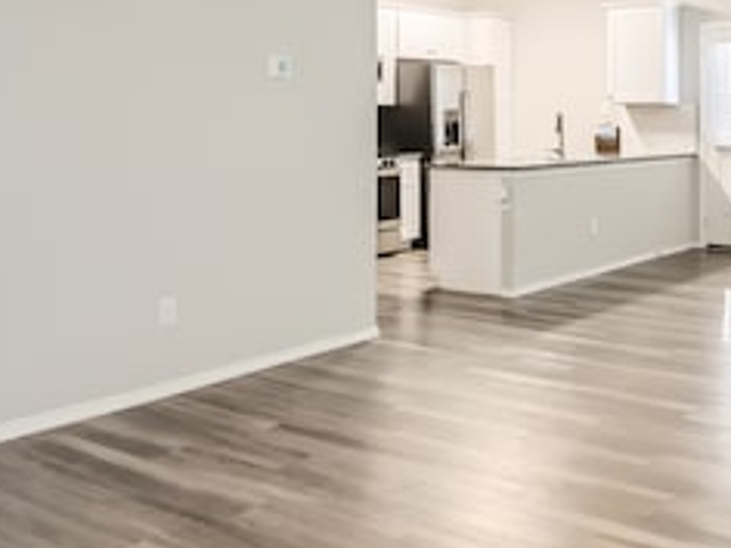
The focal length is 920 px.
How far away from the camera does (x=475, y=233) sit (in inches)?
253

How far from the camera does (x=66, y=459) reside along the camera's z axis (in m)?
3.83

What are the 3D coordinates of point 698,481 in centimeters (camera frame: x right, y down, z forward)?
(113, 70, 308)

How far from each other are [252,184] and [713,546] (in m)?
2.90

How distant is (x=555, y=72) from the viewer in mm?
8974

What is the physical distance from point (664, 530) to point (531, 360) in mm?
1957

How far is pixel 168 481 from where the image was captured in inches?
139

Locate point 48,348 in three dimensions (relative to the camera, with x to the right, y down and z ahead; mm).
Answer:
(-1215, 261, 4184)

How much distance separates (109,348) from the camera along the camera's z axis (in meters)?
4.37

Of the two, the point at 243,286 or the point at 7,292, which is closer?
the point at 7,292

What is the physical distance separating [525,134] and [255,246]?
203 inches

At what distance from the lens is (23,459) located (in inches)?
152

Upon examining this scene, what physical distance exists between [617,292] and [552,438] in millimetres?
2959

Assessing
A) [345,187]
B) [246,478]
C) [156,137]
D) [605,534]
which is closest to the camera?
[605,534]

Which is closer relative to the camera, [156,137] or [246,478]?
[246,478]

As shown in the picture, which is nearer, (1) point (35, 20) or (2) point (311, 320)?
(1) point (35, 20)

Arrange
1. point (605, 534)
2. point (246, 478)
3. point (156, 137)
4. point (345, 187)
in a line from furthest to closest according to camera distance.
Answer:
point (345, 187) > point (156, 137) > point (246, 478) > point (605, 534)

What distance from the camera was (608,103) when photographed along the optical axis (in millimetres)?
8603

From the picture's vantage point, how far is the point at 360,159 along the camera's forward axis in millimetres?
5229

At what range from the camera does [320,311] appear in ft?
16.9

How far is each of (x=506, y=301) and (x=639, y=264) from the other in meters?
1.86

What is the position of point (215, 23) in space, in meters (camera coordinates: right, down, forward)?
(-0.68, -1.20, 4.49)

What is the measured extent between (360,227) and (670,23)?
163 inches
